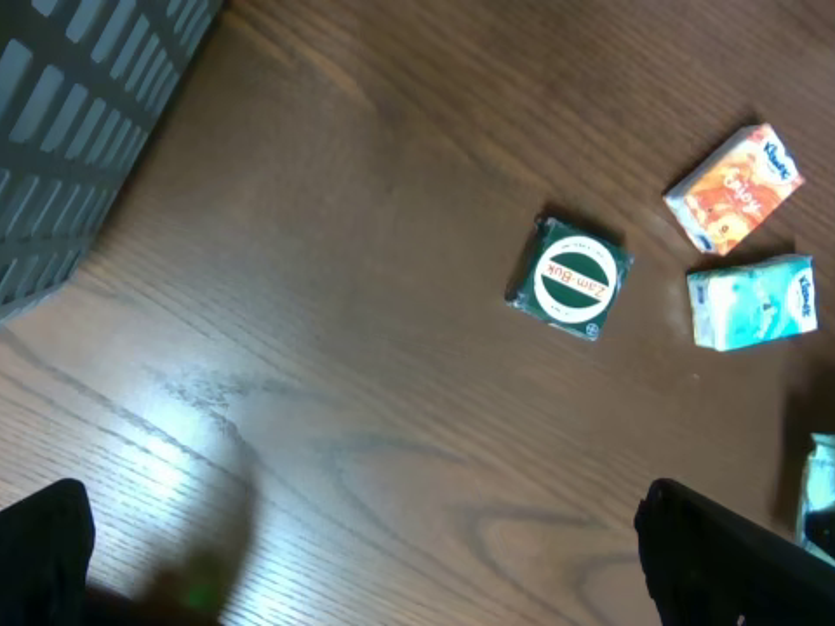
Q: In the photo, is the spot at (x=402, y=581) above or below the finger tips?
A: below
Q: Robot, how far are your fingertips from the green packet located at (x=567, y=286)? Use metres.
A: roughly 0.304 metres
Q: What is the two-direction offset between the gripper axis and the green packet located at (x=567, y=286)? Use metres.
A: right: 0.133 metres / down: 0.071 metres
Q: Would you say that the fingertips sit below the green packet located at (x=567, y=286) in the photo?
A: yes
